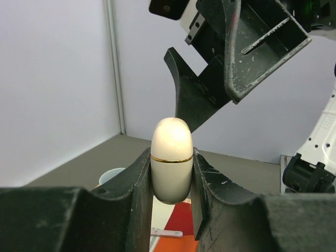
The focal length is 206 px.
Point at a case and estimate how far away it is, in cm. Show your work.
Location: (172, 154)
Opposite edges: (172, 117), (172, 204)
Span in the image = 204 - 117 = 87 px
Physical span ≈ 4.8 cm
Distance from the camera = focal length * physical span / span in the image = 206 * 4.8 / 87 = 11.4 cm
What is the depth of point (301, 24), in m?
0.26
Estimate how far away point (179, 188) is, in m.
0.11
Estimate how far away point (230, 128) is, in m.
0.80
